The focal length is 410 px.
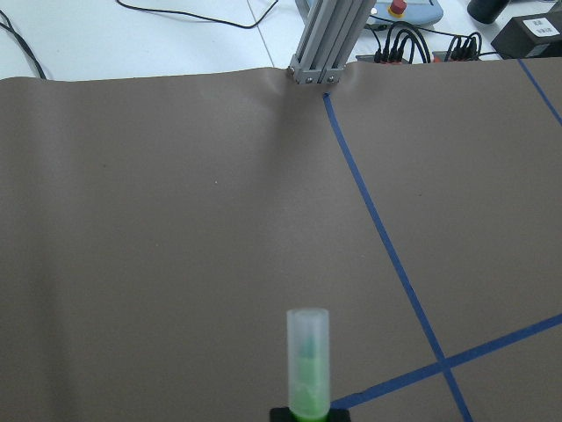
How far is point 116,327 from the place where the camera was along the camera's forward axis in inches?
13.95

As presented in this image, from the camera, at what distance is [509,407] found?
409 millimetres

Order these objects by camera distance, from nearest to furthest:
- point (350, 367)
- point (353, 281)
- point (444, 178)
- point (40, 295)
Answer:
point (40, 295)
point (350, 367)
point (353, 281)
point (444, 178)

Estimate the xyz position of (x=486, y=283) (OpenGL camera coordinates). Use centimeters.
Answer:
(23.8, -8.2, -47.1)

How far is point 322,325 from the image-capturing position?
0.158 metres

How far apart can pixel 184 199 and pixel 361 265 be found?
201 mm

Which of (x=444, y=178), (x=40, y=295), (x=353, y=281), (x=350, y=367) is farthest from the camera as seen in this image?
(x=444, y=178)

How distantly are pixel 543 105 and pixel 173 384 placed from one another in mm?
683

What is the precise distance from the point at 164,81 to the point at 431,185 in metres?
0.354

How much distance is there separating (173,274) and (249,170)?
0.477 feet

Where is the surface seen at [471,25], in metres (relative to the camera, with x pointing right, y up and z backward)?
(0.423, 0.418, -0.905)

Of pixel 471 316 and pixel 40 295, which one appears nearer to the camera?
pixel 40 295

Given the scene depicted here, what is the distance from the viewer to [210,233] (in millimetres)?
415

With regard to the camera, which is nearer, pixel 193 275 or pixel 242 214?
pixel 193 275

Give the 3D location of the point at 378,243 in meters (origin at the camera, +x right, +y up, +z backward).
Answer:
(0.110, -0.035, -0.460)

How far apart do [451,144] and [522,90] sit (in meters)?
0.213

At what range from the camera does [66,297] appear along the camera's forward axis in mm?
355

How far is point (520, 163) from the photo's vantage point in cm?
57.9

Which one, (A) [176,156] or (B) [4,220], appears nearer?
(B) [4,220]

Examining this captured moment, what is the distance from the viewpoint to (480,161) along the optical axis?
0.561 meters

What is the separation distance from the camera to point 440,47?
2.733 ft

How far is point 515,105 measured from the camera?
0.637 meters

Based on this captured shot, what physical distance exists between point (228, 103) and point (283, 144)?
0.277 ft
